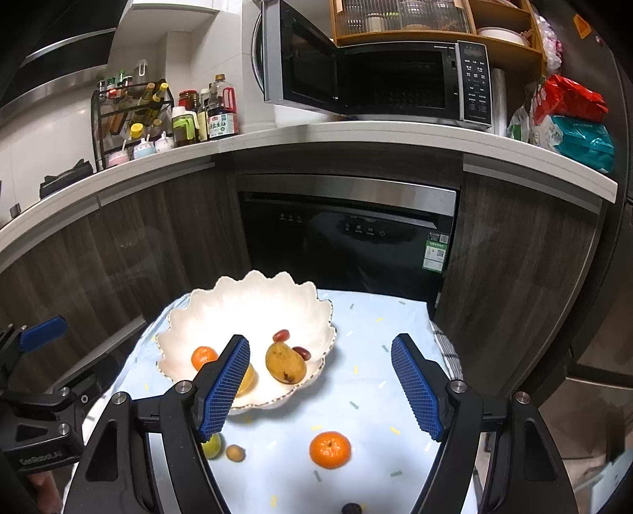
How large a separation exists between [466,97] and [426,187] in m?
0.309

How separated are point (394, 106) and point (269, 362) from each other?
0.668 metres

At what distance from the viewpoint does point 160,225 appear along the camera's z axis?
525 millimetres

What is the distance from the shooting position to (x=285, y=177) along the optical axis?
560 mm

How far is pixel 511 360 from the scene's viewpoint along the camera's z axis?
0.445m

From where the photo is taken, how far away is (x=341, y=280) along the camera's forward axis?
2.065 ft

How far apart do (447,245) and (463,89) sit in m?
0.402

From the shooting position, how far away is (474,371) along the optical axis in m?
0.526

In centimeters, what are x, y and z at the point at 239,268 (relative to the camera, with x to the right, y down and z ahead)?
(-28.4, -1.5, 82.5)

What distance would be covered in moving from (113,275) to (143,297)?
0.109 metres

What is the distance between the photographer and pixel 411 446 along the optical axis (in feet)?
0.735

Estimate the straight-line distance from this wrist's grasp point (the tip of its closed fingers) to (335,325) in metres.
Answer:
0.303

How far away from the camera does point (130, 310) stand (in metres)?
0.493

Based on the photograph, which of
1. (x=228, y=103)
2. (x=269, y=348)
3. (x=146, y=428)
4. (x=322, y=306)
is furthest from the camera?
(x=228, y=103)

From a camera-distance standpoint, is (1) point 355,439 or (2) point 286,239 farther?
(2) point 286,239

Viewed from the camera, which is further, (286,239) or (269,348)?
(286,239)

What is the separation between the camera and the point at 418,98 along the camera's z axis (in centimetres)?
48.8

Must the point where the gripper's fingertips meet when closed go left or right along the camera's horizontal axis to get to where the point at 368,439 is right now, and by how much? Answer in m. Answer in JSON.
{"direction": "right", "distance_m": 0.058}

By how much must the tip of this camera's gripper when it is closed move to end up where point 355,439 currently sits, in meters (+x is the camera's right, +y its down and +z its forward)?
(0.042, 0.167, 0.117)

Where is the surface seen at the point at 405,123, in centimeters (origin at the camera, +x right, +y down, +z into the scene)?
(14.4, -25.3, 33.9)

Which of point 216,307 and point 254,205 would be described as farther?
point 254,205

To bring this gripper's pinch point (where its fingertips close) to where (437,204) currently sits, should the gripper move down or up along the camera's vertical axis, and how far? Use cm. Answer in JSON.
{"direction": "up", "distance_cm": 16.4}

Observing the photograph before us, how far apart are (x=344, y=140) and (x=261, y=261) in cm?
47.4

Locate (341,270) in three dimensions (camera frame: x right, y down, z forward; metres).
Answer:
(0.052, -0.007, 0.613)

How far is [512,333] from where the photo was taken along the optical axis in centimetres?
42.2

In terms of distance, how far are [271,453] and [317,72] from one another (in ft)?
2.269

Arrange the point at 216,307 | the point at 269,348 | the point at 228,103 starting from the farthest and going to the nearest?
1. the point at 228,103
2. the point at 216,307
3. the point at 269,348
